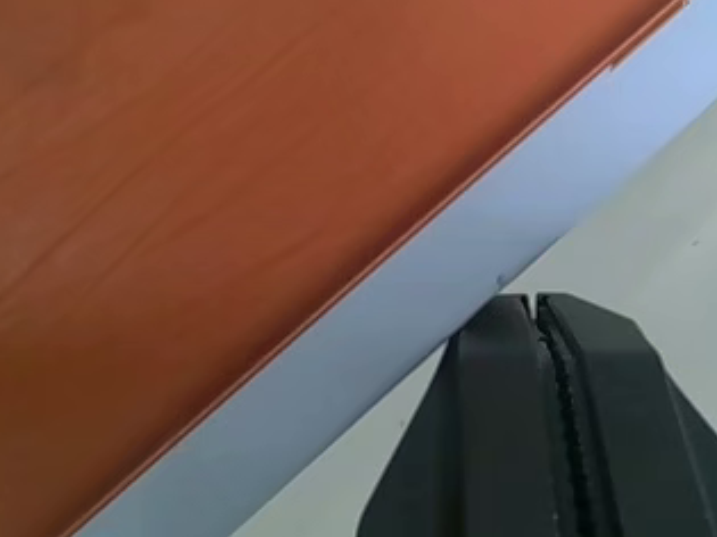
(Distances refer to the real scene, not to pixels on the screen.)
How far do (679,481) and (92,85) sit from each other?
0.068 meters

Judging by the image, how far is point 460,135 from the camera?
9.4cm

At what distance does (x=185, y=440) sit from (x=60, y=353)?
0.016 m

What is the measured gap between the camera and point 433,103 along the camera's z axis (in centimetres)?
9.5

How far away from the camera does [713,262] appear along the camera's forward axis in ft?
0.435

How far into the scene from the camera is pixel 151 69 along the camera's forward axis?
9.5cm

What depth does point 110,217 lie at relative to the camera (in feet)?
0.308

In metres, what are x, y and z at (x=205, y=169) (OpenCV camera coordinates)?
(-0.015, -0.010, 0.094)

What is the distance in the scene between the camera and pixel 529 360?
8.5 centimetres

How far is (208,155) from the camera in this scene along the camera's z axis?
94mm

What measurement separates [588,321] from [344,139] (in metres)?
0.032

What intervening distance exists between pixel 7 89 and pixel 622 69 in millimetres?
63

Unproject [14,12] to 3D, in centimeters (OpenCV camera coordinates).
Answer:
(-3.5, -2.6, 9.4)

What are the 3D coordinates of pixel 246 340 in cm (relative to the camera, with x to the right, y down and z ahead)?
(-1.1, 0.7, 9.3)

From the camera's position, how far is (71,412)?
0.302 feet

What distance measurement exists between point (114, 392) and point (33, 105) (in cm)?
3.0

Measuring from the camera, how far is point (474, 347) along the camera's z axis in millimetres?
88
